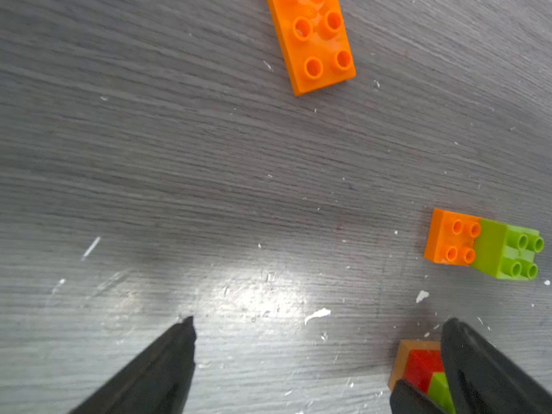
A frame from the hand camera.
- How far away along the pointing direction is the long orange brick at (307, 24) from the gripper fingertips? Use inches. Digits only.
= 2.9
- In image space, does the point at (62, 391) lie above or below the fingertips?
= below
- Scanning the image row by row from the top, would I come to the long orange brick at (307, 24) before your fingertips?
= yes
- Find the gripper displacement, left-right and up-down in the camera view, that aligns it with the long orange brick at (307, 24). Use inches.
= 0.1 to the left / 3.7 up
